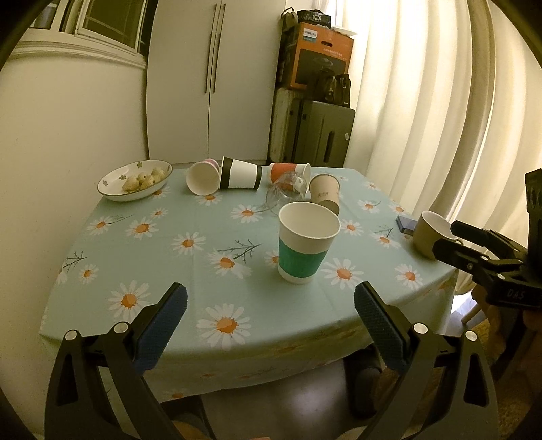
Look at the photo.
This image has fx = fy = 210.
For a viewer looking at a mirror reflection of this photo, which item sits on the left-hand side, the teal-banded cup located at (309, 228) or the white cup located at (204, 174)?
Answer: the teal-banded cup
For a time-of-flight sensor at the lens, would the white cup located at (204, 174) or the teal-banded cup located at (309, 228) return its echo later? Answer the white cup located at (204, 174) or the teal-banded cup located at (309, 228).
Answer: the white cup
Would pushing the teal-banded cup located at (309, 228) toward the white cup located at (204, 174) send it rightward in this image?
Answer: no
